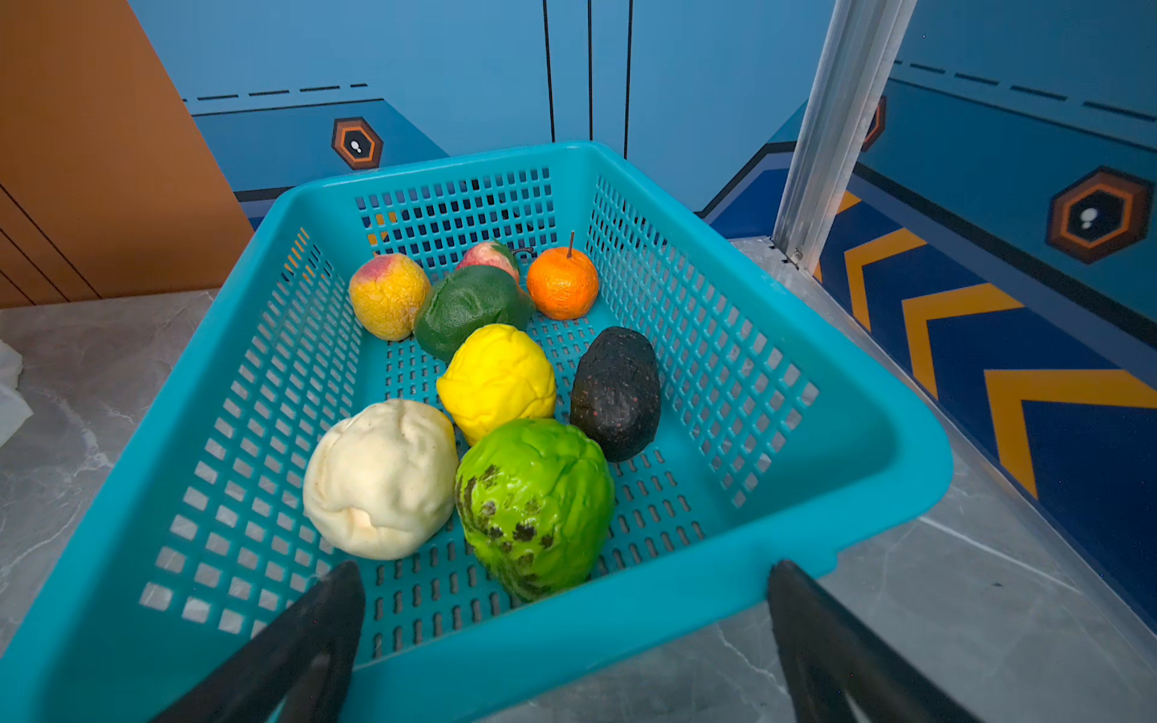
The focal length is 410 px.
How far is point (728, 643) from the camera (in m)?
0.178
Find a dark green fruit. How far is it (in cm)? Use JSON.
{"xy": [616, 375], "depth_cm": 20.8}
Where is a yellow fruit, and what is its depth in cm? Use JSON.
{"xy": [496, 385], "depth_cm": 20.0}
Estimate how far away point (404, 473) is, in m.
0.170
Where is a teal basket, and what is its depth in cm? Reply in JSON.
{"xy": [797, 455], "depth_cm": 17.0}
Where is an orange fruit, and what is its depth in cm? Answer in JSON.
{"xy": [560, 277], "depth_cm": 30.4}
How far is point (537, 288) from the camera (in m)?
0.312
